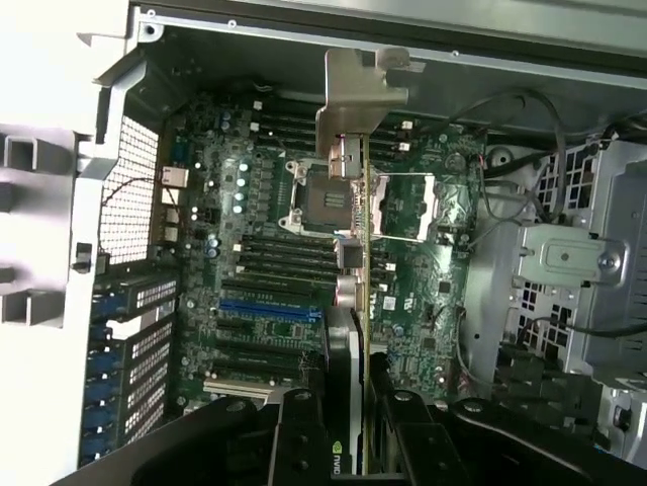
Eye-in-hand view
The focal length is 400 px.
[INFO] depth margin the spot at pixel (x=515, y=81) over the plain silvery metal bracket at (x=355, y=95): 15 centimeters
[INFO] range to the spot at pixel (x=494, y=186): 41 centimeters
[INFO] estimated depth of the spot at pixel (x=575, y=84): 26 centimeters
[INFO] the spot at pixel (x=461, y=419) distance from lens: 10 centimeters
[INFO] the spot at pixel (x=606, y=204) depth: 32 centimeters
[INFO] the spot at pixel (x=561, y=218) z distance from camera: 34 centimeters
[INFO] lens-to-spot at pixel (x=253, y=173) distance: 39 centimeters
